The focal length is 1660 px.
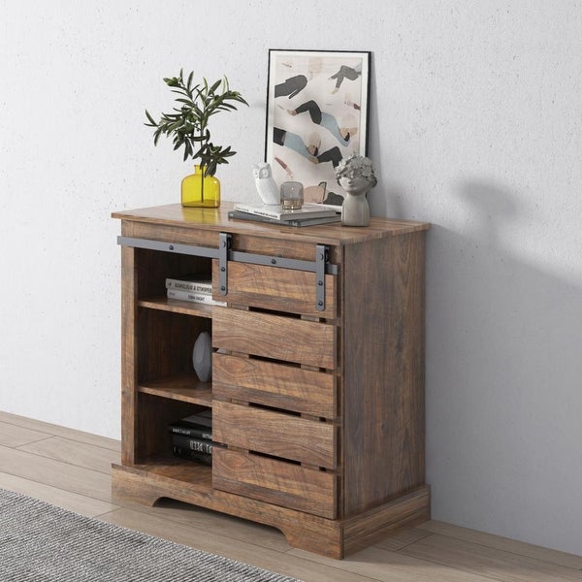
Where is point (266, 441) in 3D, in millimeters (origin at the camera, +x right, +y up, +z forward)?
(-67, -409, 4495)

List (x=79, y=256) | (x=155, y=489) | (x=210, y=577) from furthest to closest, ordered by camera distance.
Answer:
(x=79, y=256), (x=155, y=489), (x=210, y=577)

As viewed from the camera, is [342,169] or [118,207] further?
[118,207]

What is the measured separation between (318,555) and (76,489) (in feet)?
3.47

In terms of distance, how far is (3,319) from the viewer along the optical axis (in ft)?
20.9

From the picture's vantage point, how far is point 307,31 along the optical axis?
16.0ft

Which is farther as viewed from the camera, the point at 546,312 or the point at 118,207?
the point at 118,207

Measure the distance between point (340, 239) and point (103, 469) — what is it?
1.61 meters

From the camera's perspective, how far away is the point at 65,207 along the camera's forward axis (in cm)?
594

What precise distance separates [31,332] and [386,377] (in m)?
2.14

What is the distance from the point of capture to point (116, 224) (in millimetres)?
5735

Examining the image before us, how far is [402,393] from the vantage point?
4606 mm

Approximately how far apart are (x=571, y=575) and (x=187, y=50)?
212 centimetres

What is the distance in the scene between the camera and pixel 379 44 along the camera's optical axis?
15.3ft

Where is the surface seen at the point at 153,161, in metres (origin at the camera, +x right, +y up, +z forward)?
(-0.46, 0.43, 5.54)

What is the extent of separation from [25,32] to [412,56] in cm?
190

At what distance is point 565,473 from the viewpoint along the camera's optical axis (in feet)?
14.5

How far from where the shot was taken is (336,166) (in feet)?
15.8

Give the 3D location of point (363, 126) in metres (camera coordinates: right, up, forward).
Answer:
(0.21, 0.47, 4.72)

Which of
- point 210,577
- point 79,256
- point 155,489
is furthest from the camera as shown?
point 79,256

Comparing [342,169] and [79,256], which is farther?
[79,256]

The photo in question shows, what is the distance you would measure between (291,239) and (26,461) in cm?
168

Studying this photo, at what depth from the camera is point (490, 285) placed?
4.52m
